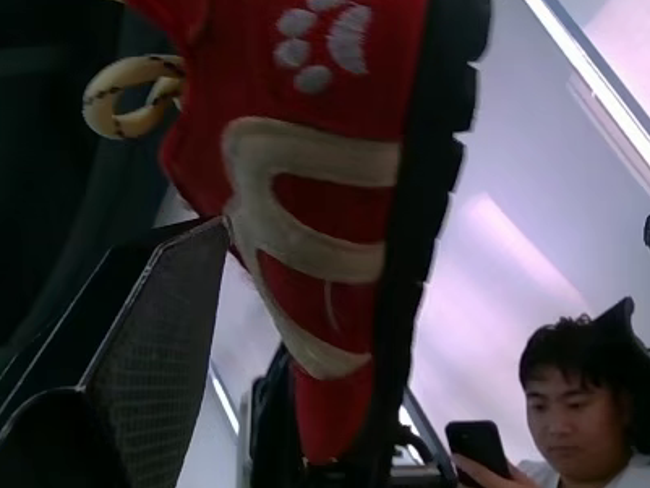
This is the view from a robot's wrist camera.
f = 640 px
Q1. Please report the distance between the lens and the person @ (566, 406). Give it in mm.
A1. 962mm

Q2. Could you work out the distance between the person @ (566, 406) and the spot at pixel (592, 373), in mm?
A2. 66mm

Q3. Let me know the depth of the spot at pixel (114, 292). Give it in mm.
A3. 77mm

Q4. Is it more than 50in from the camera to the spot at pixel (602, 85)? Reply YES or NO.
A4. NO

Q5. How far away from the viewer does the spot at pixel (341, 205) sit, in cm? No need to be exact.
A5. 12cm

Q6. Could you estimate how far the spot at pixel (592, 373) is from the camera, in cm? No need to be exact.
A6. 95cm

